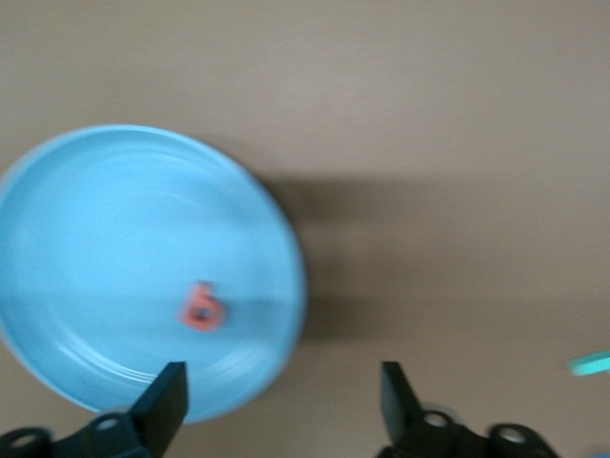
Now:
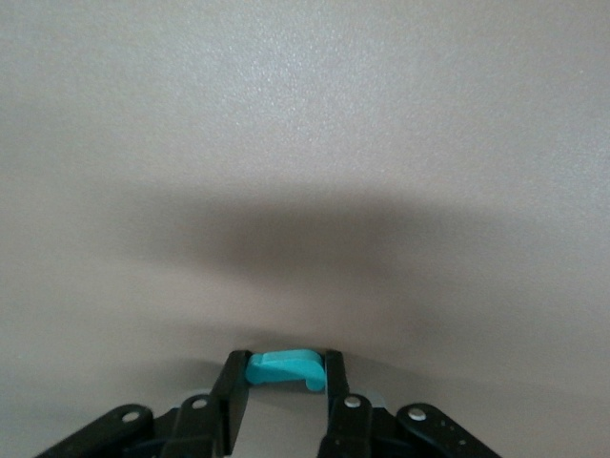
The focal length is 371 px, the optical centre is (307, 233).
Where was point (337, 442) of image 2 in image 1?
on the gripper
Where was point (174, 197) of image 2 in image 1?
[529, 279]
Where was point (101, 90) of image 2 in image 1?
[488, 231]
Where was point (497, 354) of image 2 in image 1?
out of view
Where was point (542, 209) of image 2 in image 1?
out of view
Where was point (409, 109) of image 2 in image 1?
out of view
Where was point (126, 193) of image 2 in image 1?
[501, 282]
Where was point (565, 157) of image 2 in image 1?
out of view
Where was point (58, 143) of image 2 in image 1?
[463, 263]
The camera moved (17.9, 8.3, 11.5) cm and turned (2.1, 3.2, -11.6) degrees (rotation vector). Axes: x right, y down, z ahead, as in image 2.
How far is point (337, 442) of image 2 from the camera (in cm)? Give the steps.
In image 1: it moves with the camera, so can't triangulate
Estimated depth ≈ 9.1 cm
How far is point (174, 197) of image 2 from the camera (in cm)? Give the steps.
In image 1: (529, 279)
Lens distortion: small
Without the rotation = (529, 279) rotated by (-2.1, -3.2, 11.6) degrees = (489, 332)
Shift in x = 489 - 174 = 315 px
Pixels from centre = 489 - 307 = 182 px
Depth = (focal length · move right - pixels from centre · move ahead) / shift = (371 · 17.9 - 182 · 11.5) / 315 = (6640.9 - 2093) / 315 = 4547.9 / 315 = 14.4 cm
